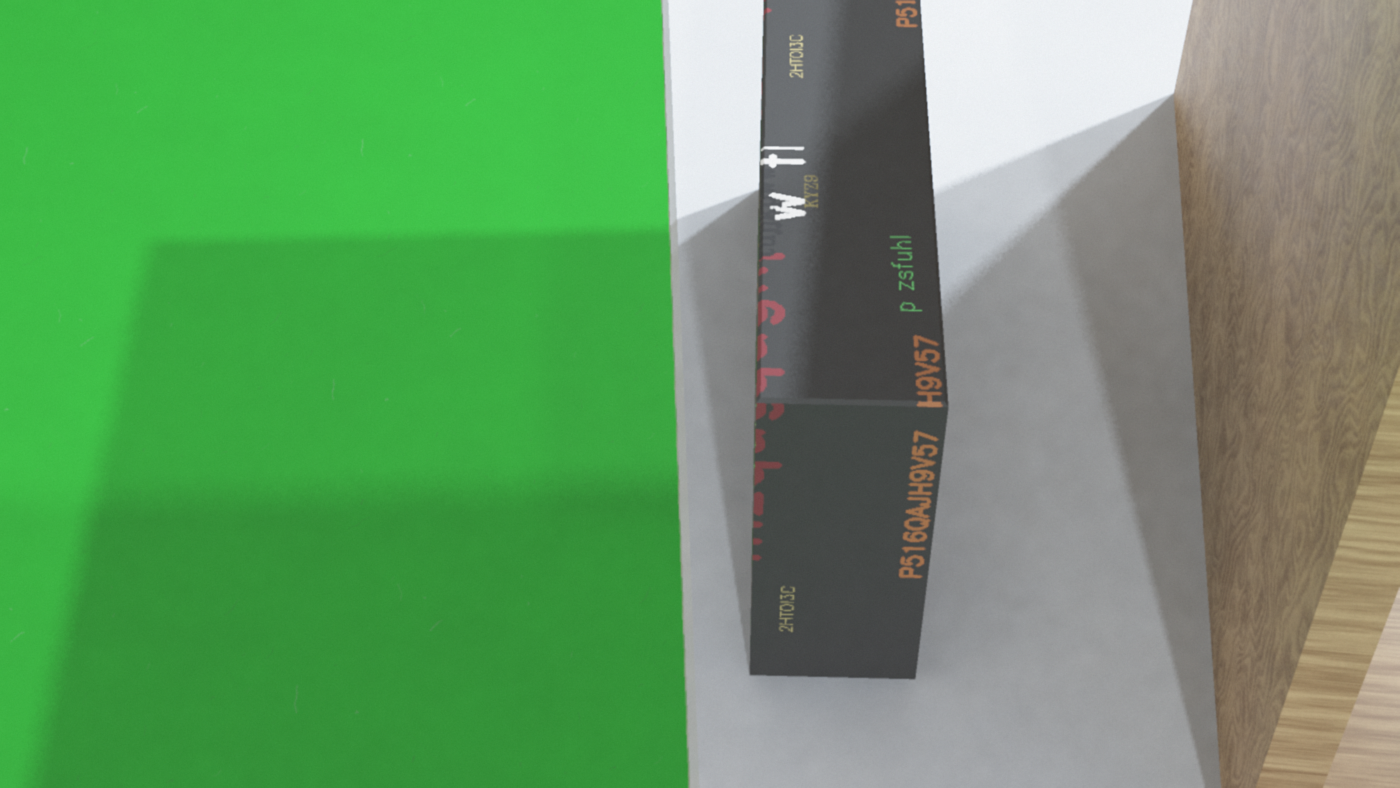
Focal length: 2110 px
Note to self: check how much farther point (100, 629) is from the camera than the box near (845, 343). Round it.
0.86 meters

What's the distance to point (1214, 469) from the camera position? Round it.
0.50 meters

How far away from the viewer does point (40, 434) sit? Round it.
1.39 meters

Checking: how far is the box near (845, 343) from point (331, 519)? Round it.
0.96 meters

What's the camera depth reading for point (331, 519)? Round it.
1.34 meters

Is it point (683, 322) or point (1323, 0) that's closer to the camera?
point (1323, 0)

